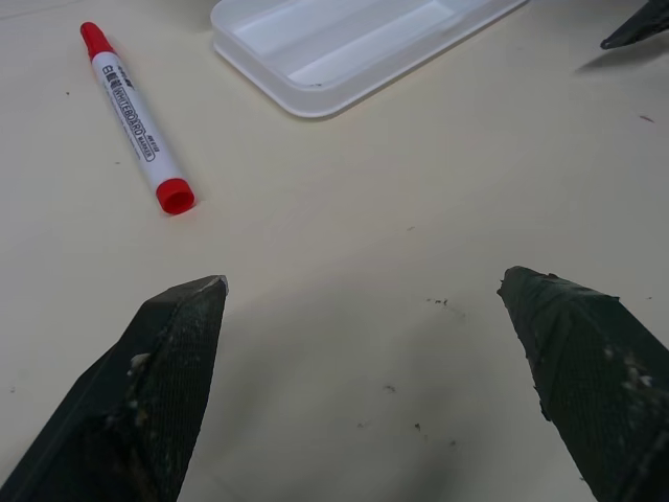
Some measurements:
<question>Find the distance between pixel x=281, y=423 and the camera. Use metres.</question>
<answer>Around 0.121 metres.</answer>
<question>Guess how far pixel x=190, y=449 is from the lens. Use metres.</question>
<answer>Around 0.077 metres.</answer>
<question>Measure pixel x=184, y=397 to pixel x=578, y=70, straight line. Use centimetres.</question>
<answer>Around 24.3 centimetres.</answer>
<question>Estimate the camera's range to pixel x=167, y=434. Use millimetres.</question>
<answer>Around 68 millimetres.</answer>
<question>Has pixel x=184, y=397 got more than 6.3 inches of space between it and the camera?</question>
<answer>No.</answer>
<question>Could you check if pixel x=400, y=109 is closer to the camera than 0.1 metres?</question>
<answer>No.</answer>
